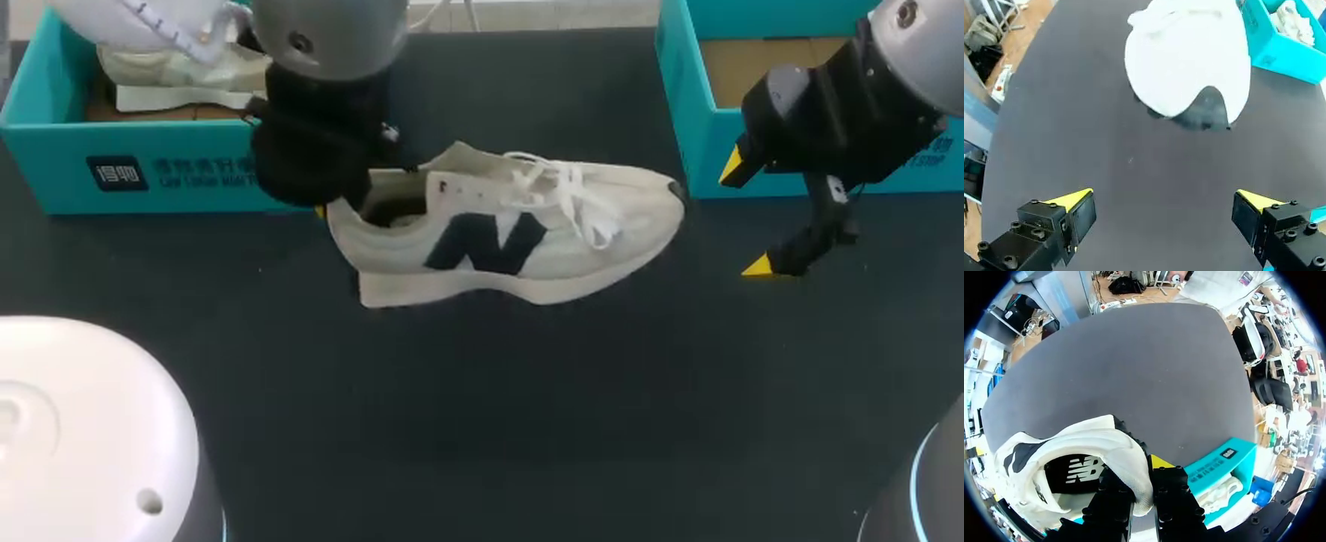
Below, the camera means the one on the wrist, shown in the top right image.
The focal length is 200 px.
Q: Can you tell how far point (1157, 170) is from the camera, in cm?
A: About 36.7 centimeters.
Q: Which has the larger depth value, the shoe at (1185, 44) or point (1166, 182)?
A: point (1166, 182)
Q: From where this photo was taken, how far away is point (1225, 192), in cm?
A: Around 35.6 centimeters.
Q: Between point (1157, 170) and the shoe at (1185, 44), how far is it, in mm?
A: I'd say 282 millimeters.
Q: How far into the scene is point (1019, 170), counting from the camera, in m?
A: It's 0.350 meters away.
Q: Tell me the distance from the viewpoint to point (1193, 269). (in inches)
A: That's 12.0 inches.
